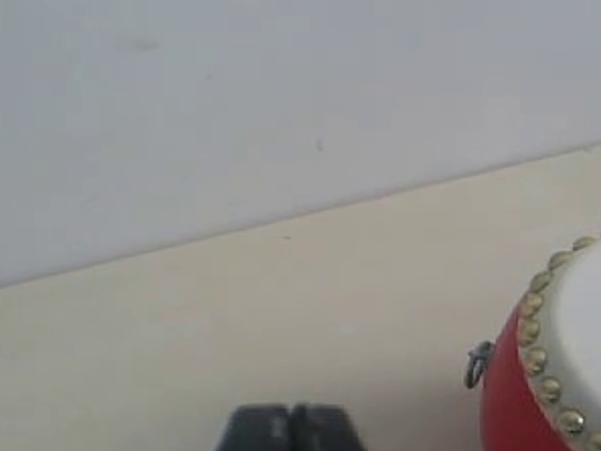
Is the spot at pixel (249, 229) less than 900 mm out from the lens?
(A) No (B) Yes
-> B
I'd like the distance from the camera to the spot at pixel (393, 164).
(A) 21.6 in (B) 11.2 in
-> A
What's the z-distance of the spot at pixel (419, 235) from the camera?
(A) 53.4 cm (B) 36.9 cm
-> A
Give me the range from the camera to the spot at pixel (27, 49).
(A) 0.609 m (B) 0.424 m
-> B
